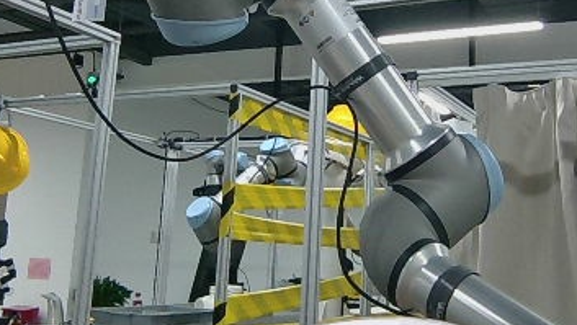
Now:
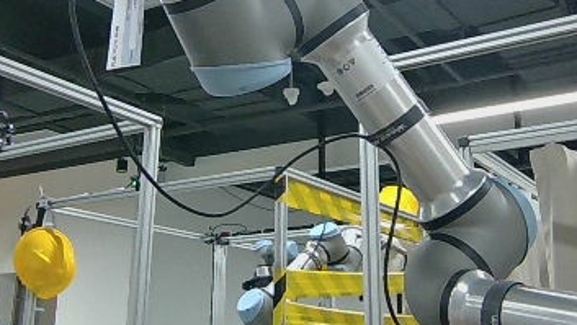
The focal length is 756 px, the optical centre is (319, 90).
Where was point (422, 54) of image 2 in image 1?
out of view
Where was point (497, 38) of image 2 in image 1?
out of view
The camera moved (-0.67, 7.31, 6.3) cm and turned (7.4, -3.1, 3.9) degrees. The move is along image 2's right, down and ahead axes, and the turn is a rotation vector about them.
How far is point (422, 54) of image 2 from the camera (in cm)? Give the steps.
In image 1: out of view, so can't triangulate
Depth ≈ 162.0 cm
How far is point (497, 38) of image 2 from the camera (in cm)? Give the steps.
In image 1: out of view, so can't triangulate
Depth ≈ 153.1 cm
